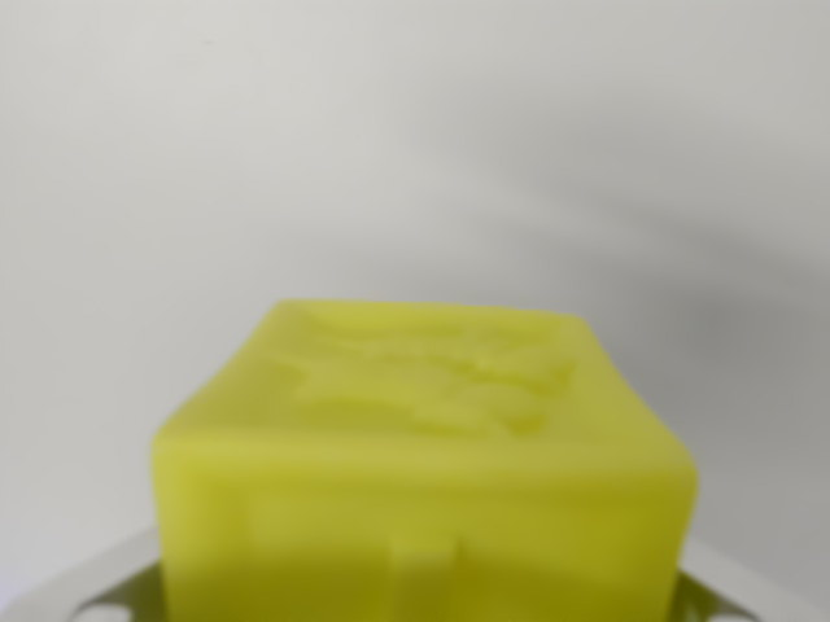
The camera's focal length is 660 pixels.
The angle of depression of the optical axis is 74°.
